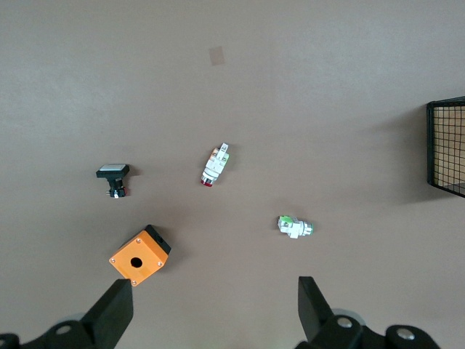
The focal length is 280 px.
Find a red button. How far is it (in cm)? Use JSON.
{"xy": [214, 164], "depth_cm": 50.2}
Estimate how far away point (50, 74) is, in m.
0.497
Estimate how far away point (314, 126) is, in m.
0.518
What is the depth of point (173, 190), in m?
0.548
